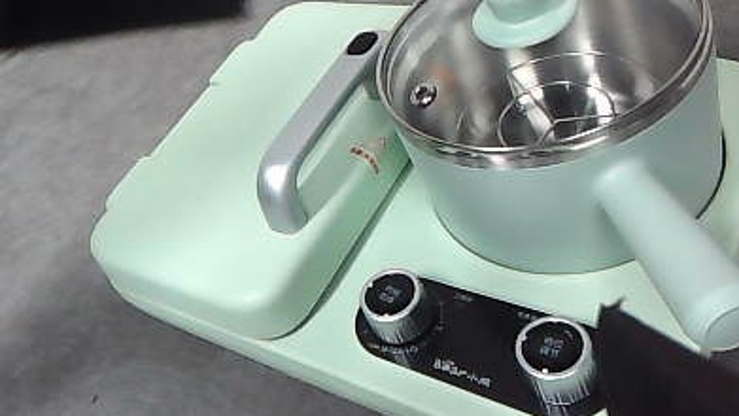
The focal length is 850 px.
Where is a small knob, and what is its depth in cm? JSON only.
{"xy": [395, 307], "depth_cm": 42.8}
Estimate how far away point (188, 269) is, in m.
0.486
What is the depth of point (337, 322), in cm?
45.6
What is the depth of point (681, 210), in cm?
34.4
